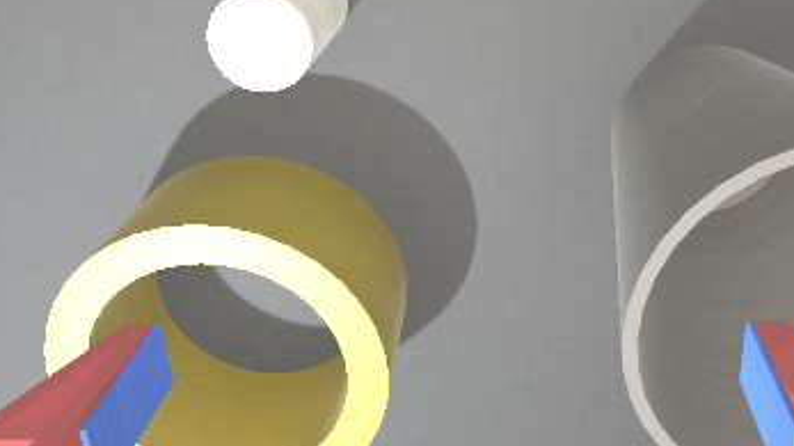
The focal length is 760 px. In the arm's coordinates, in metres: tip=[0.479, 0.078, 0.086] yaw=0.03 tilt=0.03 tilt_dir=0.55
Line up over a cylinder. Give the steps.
Cylinder: pixel (278, 26)
Going straight down, the gripper lands at: (478, 67)
Offset right in the picture ≈ -0.046 m
Offset up in the picture ≈ 0.026 m
Picture right, in the arm's axes = (cos(yaw), sin(yaw)) = (cos(0.03), sin(0.03)) = (1.000, 0.030)
Picture up, in the arm's axes = (-sin(yaw), cos(yaw)) = (-0.030, 1.000)
Move = offset right × picture right + offset up × picture up = -0.046 × (1.000, 0.030) + 0.026 × (-0.030, 1.000) = (-0.047, 0.025) m
Goal = tip + move = (0.479, 0.078) + (-0.047, 0.025) = (0.432, 0.103) m
Distance to move = √((-0.047)² + 0.025²) = 0.053 m
Lined up before moving (within 0.02 m)? 0.053 ≥ 0.02, so no
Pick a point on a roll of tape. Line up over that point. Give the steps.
Roll of tape: pixel (218, 401)
Going straight down, the gripper lands at: (478, 67)
Offset right in the picture ≈ -0.093 m
Offset up in the picture ≈ -0.112 m
Picture right, in the arm's axes = (cos(yaw), sin(yaw)) = (cos(0.03), sin(0.03)) = (1.000, 0.030)
Picture up, in the arm's axes = (-sin(yaw), cos(yaw)) = (-0.030, 1.000)
Move = offset right × picture right + offset up × picture up = -0.093 × (1.000, 0.030) + (-0.112) × (-0.030, 1.000) = (-0.090, -0.115) m
Goal = tip + move = (0.479, 0.078) + (-0.090, -0.115) = (0.389, -0.037) m
Distance to move = √((-0.090)² + (-0.115)²) = 0.146 m
Lined up before moving (within 0.02 m)? 0.146 ≥ 0.02, so no
